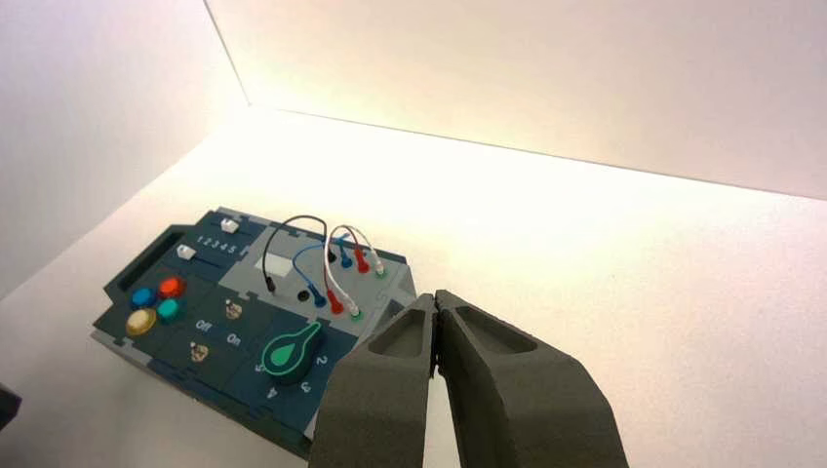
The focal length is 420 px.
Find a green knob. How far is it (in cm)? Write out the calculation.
Pixel: (288, 351)
Edges: (264, 368), (316, 347)
Span in the image = √((316 - 264)² + (368 - 347)²) = 56 px
Physical span ≈ 5.0 cm
Distance from the camera = focal length · physical span / span in the image = 420 · 5.0 / 56 = 37.5 cm
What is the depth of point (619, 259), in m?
0.492
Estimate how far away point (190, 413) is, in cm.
45.7
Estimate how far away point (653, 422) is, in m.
0.363
